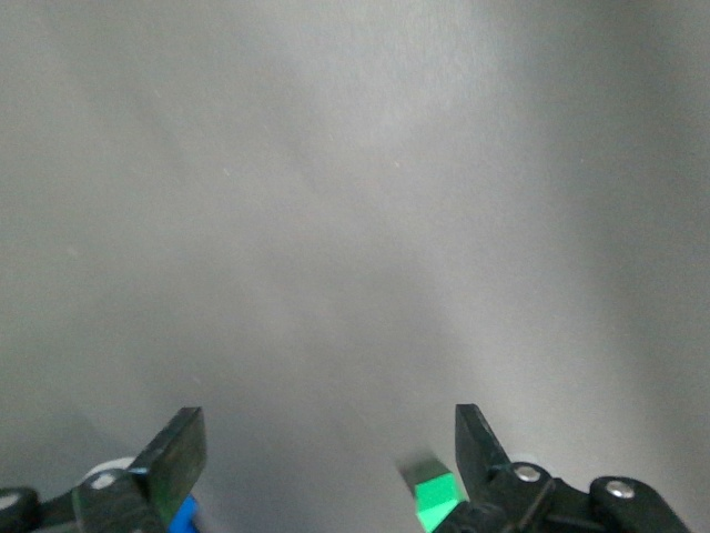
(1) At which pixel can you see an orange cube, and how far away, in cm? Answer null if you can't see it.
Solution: null
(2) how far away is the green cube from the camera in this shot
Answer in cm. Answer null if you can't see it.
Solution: 35.4 cm
